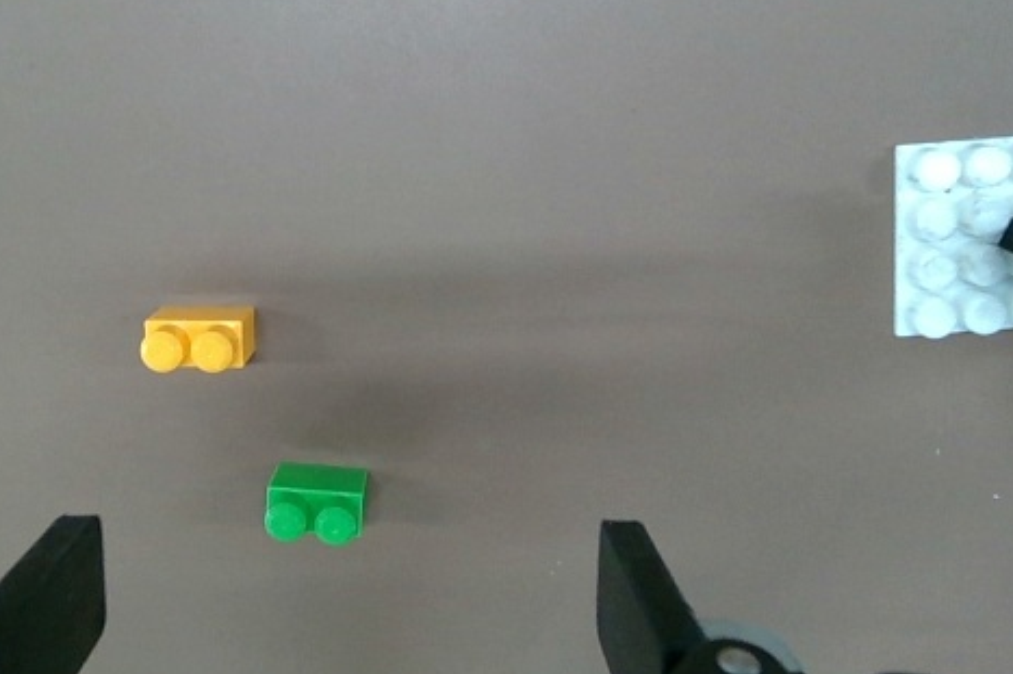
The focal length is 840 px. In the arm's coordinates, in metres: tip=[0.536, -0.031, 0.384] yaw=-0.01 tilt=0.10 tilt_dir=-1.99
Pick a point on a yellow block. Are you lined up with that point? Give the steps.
Yellow block: pixel (187, 337)
Spot straight below the gripper: (416, 207)
Gap right in the picture ≈ -0.143 m
Gap up in the picture ≈ -0.072 m
Picture right, in the arm's axes = (cos(yaw), sin(yaw)) = (cos(-0.01), sin(-0.01)) = (1.000, -0.010)
Picture up, in the arm's axes = (-sin(yaw), cos(yaw)) = (0.010, 1.000)
Move = gap right · picture right + gap up · picture up = -0.143 · (1.000, -0.010) + (-0.072) · (0.010, 1.000) = (-0.144, -0.071) m
Target = tip + move = (0.536, -0.031) + (-0.144, -0.071) = (0.392, -0.102) m
Distance to move = √((-0.144)² + (-0.071)²) = 0.161 m
Lined up (within 0.02 m)? 0.161 ≥ 0.02, so no
